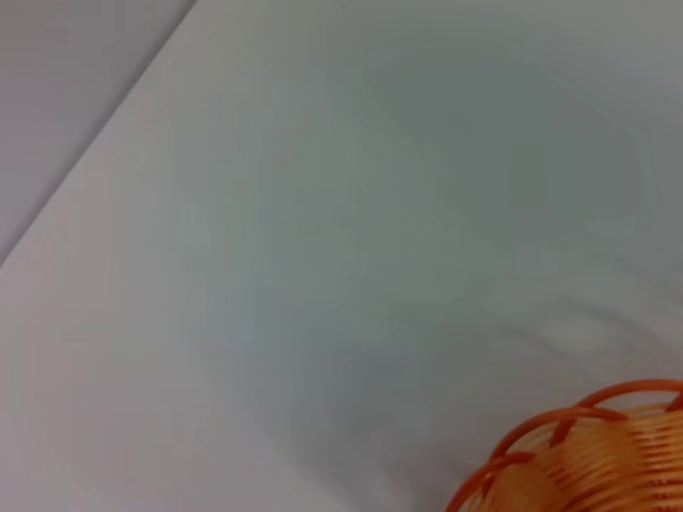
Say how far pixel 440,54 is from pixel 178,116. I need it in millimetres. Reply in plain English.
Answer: Approximately 116 mm.
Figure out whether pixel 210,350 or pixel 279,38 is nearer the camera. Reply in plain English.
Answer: Pixel 210,350, I think.
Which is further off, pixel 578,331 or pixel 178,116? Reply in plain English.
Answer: Farther: pixel 178,116
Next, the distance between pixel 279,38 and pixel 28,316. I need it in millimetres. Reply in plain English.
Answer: Approximately 160 mm.
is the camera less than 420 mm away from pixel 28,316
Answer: Yes
